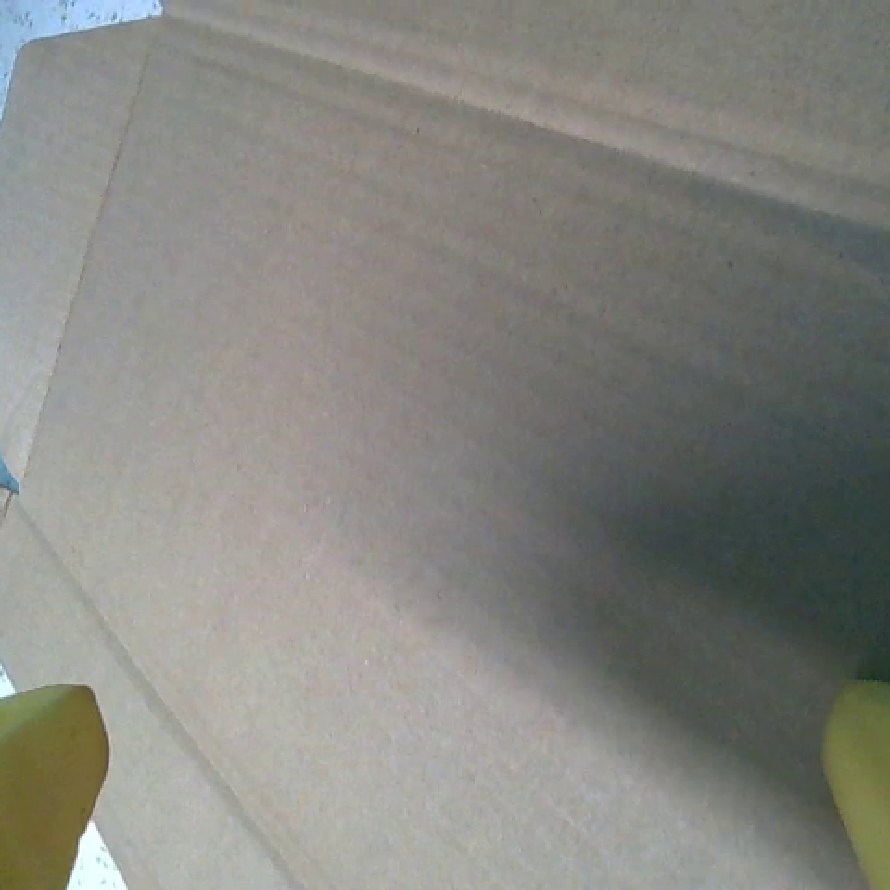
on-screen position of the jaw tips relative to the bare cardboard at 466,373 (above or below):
below
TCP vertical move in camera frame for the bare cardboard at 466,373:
up
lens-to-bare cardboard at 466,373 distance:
0.14 metres
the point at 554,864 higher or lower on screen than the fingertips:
lower
